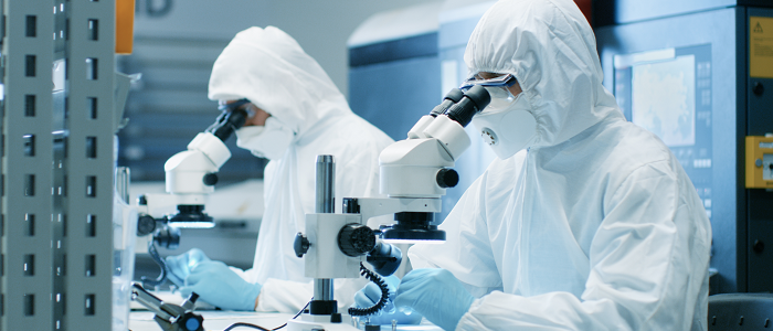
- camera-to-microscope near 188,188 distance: 2.2 m
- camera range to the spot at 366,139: 2.3 m
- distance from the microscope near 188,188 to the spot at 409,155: 0.9 m
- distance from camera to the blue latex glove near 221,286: 2.1 m
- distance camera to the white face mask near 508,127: 1.6 m
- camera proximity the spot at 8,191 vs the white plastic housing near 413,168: the spot at 8,191
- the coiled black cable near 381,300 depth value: 1.6 m
